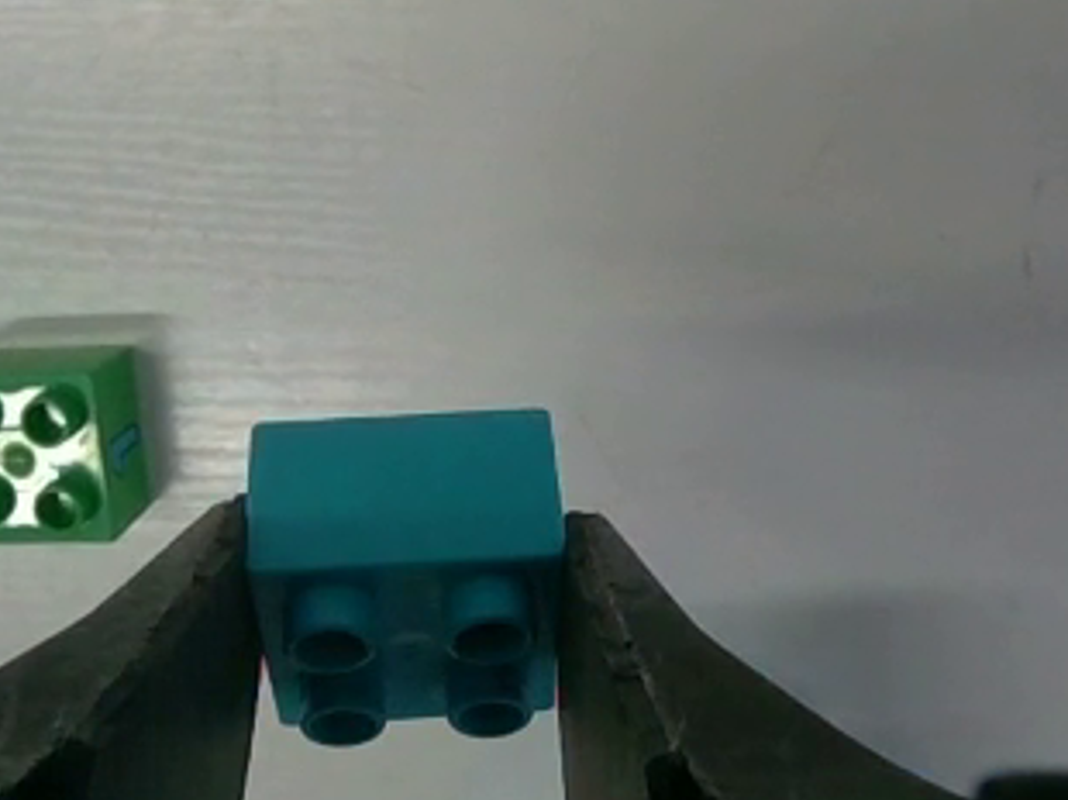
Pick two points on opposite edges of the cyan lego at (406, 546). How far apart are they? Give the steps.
True size ≈ 3.3 cm
Endpoints: (400, 419), (415, 715)
Apparent size = √((415 - 400)² + (715 - 419)²) = 296 px
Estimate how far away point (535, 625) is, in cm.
14.2
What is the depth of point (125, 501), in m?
0.241
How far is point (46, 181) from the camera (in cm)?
24.1
